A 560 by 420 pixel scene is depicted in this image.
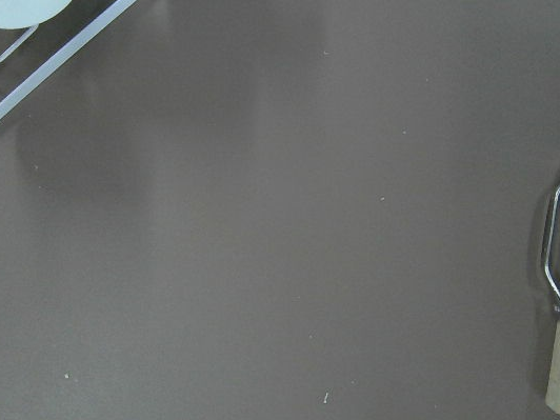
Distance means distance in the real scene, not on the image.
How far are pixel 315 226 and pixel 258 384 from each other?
0.118 meters

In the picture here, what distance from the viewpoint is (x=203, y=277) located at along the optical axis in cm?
34.7

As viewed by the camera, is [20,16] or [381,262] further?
[381,262]

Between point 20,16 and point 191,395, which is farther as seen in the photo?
point 191,395

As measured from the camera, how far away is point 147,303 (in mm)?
349

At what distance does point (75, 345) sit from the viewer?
1.152 ft

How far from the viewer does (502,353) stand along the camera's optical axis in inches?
13.28

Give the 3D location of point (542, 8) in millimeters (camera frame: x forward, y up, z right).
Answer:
(336, 138, 181)

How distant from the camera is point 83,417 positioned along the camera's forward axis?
1.151 feet

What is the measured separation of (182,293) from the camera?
0.347 m

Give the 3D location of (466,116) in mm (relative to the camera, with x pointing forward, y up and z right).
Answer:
(338, 65, 129)

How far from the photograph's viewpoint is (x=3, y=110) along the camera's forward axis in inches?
13.73

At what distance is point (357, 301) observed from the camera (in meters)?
0.342

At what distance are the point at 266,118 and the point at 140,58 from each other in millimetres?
101

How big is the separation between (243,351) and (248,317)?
24mm

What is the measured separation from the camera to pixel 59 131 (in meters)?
0.351

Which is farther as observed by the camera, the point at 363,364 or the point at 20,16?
the point at 363,364

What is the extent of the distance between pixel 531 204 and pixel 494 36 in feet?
0.389

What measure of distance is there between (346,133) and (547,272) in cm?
16.4

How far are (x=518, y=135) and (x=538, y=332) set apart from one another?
5.33 inches

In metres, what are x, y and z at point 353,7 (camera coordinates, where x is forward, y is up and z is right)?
(0.341, 0.141, 0.051)
